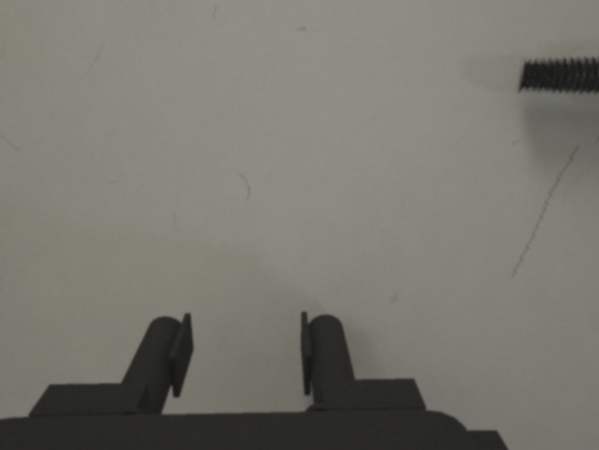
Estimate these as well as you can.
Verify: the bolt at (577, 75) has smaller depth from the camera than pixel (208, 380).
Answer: Yes
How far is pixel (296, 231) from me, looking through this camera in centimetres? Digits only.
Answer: 14.1
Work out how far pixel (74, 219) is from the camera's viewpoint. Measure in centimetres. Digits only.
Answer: 18.2
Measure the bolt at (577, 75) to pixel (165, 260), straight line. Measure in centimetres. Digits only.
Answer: 14.3
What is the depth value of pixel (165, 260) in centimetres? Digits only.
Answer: 15.9
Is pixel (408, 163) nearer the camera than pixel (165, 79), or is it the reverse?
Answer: pixel (408, 163)
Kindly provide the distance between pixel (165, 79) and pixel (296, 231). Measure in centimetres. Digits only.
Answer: 9.5
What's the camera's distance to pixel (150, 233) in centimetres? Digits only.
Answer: 16.5
